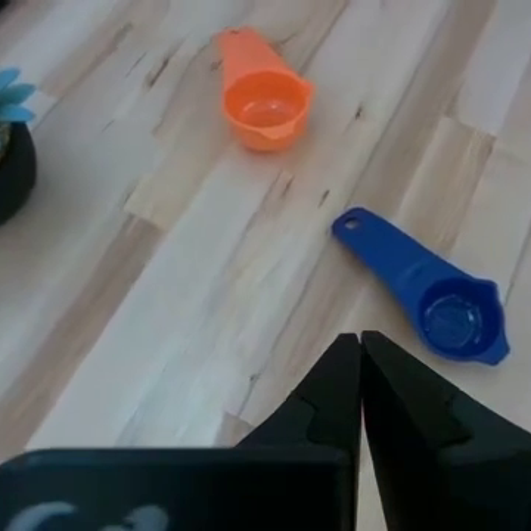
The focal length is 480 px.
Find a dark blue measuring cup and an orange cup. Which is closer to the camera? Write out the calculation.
Dark blue measuring cup: at (449, 301), depth ≈ 29.9 cm
Orange cup: at (269, 95), depth ≈ 34.8 cm
Comparison: 29.9 < 34.8
Closer: dark blue measuring cup
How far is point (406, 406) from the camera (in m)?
0.070
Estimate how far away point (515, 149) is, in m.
0.360
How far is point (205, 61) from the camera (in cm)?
37.8
